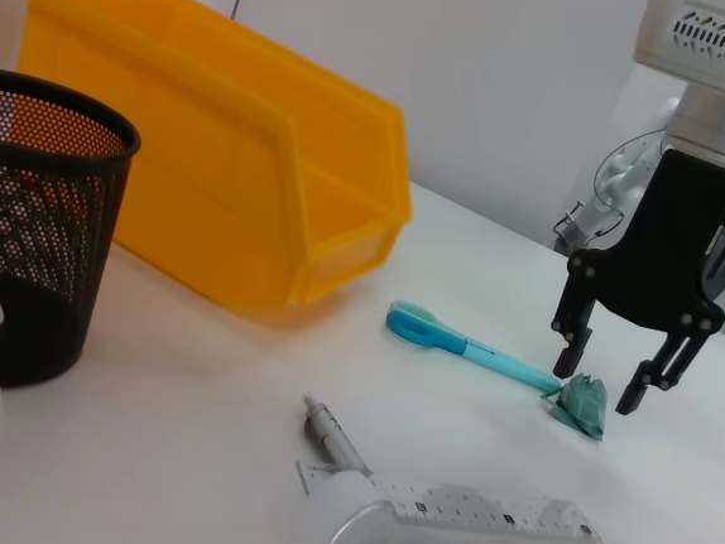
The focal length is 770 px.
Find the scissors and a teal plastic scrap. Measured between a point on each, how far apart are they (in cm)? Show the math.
Scissors: pixel (461, 345), depth ~ 48.7 cm
Teal plastic scrap: pixel (584, 405), depth ~ 46.6 cm
Gap in the image plane ~ 8.0 cm
Depth gap = 48.7 - 46.6 = 2.1 cm
Distance = sqrt(gap in the image plane**2 + depth gap**2) = sqrt(8.0**2 + 2.1**2) = 8.3 cm
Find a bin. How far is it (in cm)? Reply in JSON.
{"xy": [229, 177], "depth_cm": 39.0}
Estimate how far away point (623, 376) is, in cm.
56.4
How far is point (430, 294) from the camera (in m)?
0.56
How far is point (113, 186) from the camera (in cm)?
29.7
